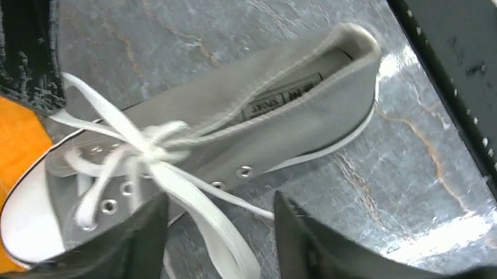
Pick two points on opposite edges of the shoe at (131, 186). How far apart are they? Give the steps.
Physical size: about 21.0 cm
Edge pixels: (1, 210), (335, 150)
Apparent size = sqrt((335 - 1)^2 + (210 - 150)^2) = 339 px
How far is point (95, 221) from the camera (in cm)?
19.1
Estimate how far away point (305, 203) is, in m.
0.209
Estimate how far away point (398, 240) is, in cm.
19.4
